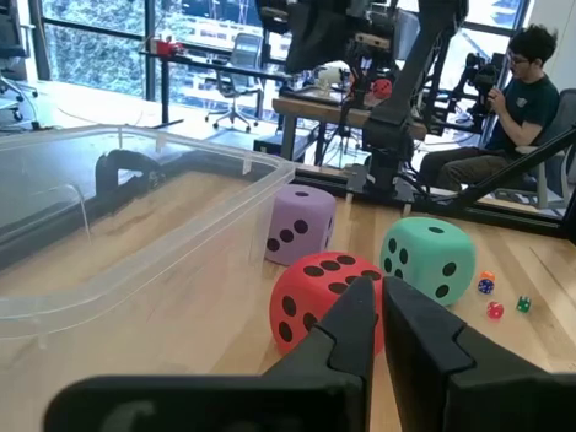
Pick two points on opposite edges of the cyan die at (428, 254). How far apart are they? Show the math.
Real span ~ 10.6 cm
Edges: (388, 231), (471, 278)
Span in the image = sqrt((471 - 388)**2 + (278 - 231)**2) = 95 px
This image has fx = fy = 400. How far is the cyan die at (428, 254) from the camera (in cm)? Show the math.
Distance = focal length * real span / span in the image = 400 * 10.6 / 95 = 44.6 cm
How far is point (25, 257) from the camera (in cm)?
40.4
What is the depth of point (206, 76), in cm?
429.5
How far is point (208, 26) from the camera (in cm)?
403.4
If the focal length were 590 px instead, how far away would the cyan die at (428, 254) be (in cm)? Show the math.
Distance = focal length * real span / span in the image = 590 * 10.6 / 95 = 65.8 cm
